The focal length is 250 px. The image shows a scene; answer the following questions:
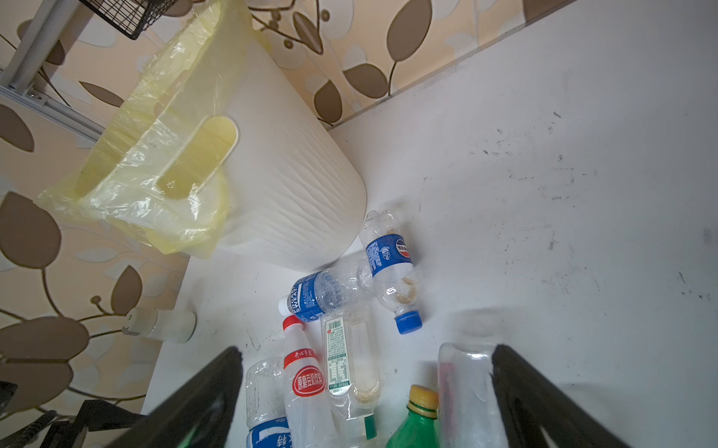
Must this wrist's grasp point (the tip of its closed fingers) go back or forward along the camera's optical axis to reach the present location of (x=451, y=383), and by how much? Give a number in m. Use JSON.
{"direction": "forward", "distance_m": 0.141}

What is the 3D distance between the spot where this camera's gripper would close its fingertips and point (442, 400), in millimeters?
193

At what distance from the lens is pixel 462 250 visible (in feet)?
1.106

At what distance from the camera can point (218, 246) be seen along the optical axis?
1.015ft

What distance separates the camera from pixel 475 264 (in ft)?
1.059

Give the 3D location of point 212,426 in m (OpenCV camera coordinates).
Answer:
(-0.051, 0.064, 0.083)

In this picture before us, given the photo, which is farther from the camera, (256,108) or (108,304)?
(108,304)

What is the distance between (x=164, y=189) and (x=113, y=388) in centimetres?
68.1

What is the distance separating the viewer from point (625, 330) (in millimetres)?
233

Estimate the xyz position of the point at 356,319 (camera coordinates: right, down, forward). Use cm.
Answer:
(-1.1, 12.8, 34.8)

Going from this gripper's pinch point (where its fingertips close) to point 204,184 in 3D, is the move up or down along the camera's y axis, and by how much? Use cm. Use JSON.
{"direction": "up", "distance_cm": 8.1}

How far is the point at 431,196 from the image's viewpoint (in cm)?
39.2

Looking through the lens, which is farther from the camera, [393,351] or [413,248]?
[413,248]

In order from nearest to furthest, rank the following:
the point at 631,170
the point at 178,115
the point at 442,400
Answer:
the point at 178,115
the point at 442,400
the point at 631,170

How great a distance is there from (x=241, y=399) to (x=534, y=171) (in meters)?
0.558

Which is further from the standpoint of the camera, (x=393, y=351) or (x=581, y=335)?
(x=393, y=351)

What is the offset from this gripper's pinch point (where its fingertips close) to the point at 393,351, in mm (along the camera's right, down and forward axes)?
(37, 111, 235)

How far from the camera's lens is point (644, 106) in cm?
29.8

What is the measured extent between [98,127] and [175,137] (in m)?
0.677

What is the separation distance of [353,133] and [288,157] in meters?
0.300

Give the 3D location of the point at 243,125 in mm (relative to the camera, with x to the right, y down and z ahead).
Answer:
(-117, -85, 242)

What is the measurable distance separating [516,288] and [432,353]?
0.402 ft

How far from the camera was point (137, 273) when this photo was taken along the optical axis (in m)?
0.679

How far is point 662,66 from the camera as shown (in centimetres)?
30.6

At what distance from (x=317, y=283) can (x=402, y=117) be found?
0.340 metres

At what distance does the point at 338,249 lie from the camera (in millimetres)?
419

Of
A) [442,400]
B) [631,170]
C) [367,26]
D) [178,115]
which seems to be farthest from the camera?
[367,26]
